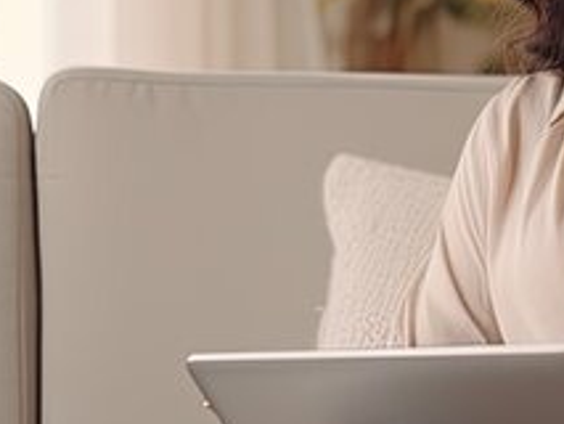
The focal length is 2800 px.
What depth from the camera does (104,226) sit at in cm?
248

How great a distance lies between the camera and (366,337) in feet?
7.47

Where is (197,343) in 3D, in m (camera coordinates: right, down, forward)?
(-0.07, 0.11, 2.44)

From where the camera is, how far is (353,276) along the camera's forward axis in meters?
2.32

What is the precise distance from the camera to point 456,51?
432cm

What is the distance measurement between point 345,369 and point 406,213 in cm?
68

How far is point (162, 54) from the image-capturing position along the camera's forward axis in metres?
3.90

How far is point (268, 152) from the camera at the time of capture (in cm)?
249

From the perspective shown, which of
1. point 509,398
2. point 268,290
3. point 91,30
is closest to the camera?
point 509,398

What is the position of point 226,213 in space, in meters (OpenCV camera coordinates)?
(-0.05, 0.00, 2.47)

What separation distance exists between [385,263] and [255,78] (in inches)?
12.2

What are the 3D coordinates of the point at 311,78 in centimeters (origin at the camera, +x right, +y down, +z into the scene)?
(3, -12, 254)

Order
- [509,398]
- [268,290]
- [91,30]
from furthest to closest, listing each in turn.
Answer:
1. [91,30]
2. [268,290]
3. [509,398]

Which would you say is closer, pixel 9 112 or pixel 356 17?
pixel 9 112

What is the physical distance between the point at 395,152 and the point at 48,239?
32cm

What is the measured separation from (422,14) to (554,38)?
214cm

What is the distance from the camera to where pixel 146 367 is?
244 centimetres

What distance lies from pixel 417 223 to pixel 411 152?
0.19 metres

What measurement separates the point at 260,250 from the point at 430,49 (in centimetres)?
188

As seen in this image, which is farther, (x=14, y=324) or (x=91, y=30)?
(x=91, y=30)

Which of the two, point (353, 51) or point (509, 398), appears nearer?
point (509, 398)

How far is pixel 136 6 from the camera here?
385 cm

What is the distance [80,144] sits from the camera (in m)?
2.51
